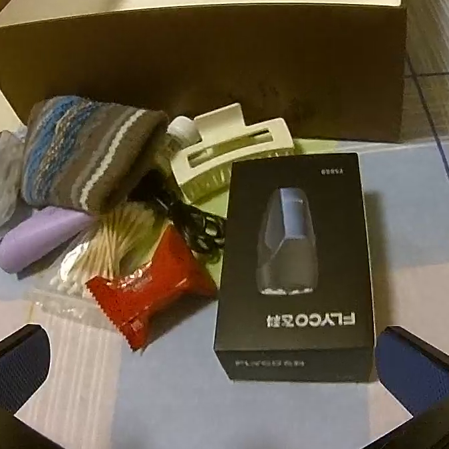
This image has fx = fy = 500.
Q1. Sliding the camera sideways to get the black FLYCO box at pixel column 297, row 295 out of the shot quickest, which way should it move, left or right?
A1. left

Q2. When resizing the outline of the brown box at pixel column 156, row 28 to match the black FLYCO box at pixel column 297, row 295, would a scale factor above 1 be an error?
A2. yes

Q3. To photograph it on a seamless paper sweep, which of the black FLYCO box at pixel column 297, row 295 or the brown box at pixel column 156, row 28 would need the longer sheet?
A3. the brown box

